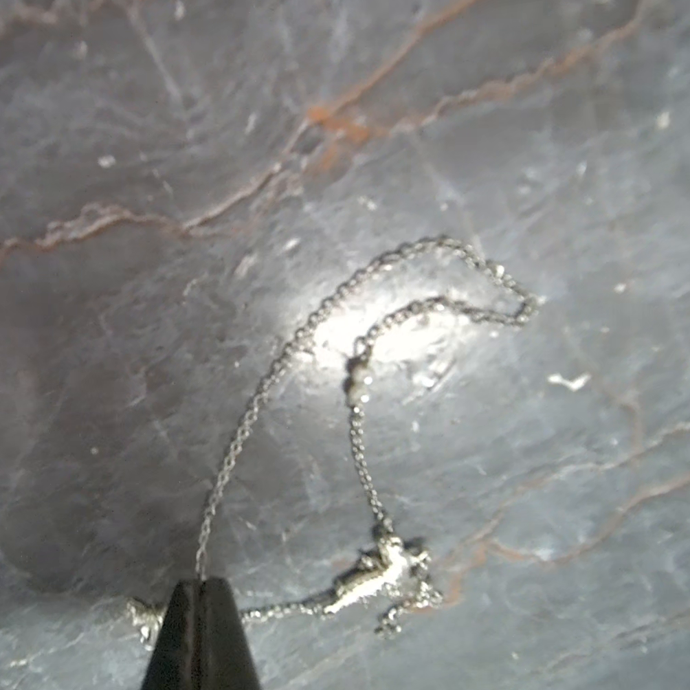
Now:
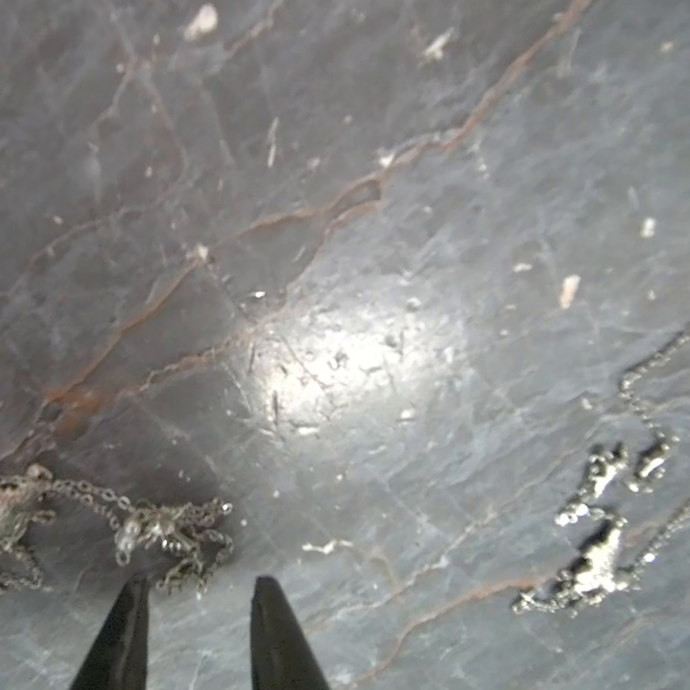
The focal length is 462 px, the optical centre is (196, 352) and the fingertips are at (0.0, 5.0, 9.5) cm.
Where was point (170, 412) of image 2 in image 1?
[450, 163]
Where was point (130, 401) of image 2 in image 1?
[407, 138]
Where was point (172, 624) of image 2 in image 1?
[381, 456]
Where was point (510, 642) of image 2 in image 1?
out of view
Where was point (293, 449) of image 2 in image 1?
[579, 240]
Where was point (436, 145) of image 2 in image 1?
out of view
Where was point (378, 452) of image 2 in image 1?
[676, 259]
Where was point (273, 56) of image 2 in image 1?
out of view
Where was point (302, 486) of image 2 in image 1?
[574, 293]
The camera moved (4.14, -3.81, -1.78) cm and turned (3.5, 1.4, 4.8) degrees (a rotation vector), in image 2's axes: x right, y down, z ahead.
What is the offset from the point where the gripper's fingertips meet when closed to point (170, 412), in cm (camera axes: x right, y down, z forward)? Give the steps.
In image 1: (450, 163)
Lens distortion: small
Without the rotation = (450, 163) rotated by (-3.5, -1.4, -4.8) degrees = (415, 178)
Parallax in x = 415 - 170 = 245 px
Pixels from centre = 415 - 196 = 219 px
Depth = (focal length * move right - pixels from centre * move ahead) / parallax = (462 * 4.14 - 219 * (-1.78)) / 245 = (1912.68 - (-389.82)) / 245 = 2302.5 / 245 = 9.4 cm
Right of the camera = (x - centre x) * depth / focal length = (170 - 196) * 9.4 / 462 = -0.5 cm
Down from the camera = (y - centre y) * depth / focal length = (412 - 352) * 9.4 / 462 = 1.2 cm
From the fingertips = (right, down, depth) - fingertips = (-0.5, 1.2, 9.4) - (0.0, 5.0, 9.5) = (-0.5, -3.8, -0.1) cm
Between the fingers? no
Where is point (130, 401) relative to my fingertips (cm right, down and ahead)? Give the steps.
In image 1: (407, 138)
Lens distortion: small
Without the rotation = (407, 138) rotated by (-3.5, -1.4, -4.8) degrees = (371, 158)
Parallax in y = 158 - 401 = -243 px
Pixels from centre = 158 - 352 = -194 px
Depth = (focal length * move down - pixels from centre * move ahead) / parallax = (462 * (-3.81) - (-194) * (-1.78)) / (-243) = (-1760.22 - 345.32) / (-243) = -2105.54 / (-243) = 8.7 cm
Right of the camera = (x - centre x) * depth / focal length = (130 - 196) * 8.7 / 462 = -1.2 cm
Down from the camera = (y - centre y) * depth / focal length = (401 - 352) * 8.7 / 462 = 0.9 cm
From the fingertips = (right, down, depth) - fingertips = (-1.2, 0.9, 8.7) - (0.0, 5.0, 9.5) = (-1.2, -4.1, -0.8) cm
Between the fingers? no
